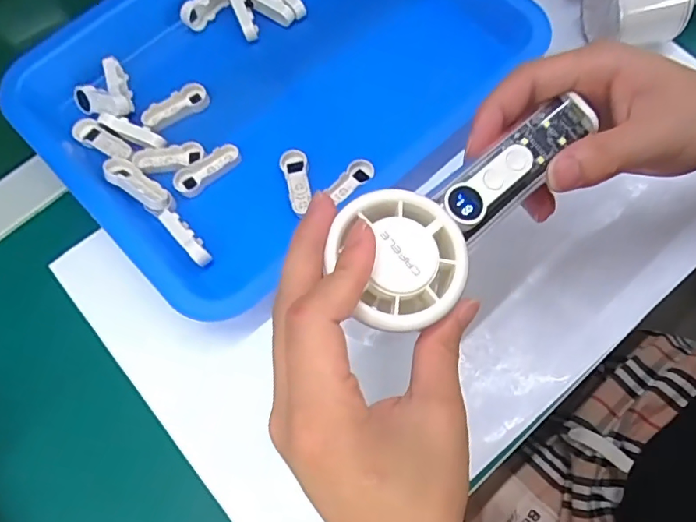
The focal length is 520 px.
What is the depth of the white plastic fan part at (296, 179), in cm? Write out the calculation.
Opposite edges: (287, 150), (305, 213)
Actual span ≈ 4.7 cm
Span in pixels = sqrt((305 - 287)^2 + (213 - 150)^2) = 66 px
Distance from the camera = focal length * actual span / span in pixels = 520 * 4.7 / 66 = 37.0 cm
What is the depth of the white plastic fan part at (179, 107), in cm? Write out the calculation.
Opposite edges: (141, 123), (207, 91)
Actual span ≈ 5.4 cm
Span in pixels = sqrt((207 - 141)^2 + (123 - 91)^2) = 73 px
Distance from the camera = focal length * actual span / span in pixels = 520 * 5.4 / 73 = 38.5 cm
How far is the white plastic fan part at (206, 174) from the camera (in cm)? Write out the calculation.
Opposite edges: (175, 190), (237, 147)
Actual span ≈ 5.3 cm
Span in pixels = sqrt((237 - 175)^2 + (190 - 147)^2) = 75 px
Distance from the camera = focal length * actual span / span in pixels = 520 * 5.3 / 75 = 36.7 cm
